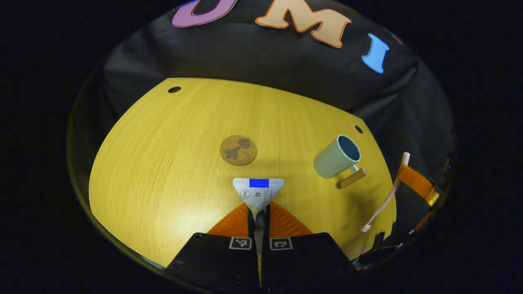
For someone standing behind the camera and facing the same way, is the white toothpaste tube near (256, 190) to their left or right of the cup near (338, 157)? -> left
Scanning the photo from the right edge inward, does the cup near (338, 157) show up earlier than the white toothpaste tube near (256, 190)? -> yes
